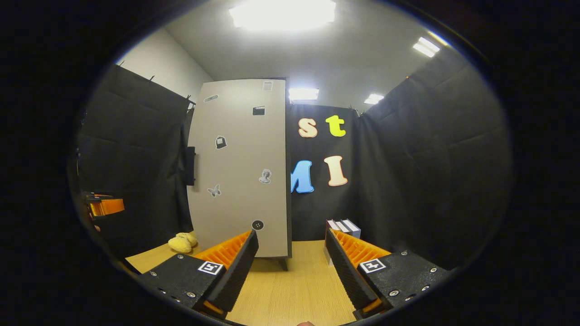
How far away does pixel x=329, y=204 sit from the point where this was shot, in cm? 108.3 centimeters
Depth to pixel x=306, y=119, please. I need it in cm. 127.0 centimeters
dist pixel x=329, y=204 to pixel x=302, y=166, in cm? 40.9 centimeters
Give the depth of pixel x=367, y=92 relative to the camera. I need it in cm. 224.4 centimeters
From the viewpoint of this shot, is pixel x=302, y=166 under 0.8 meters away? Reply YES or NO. NO
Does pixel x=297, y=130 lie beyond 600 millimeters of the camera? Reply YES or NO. YES
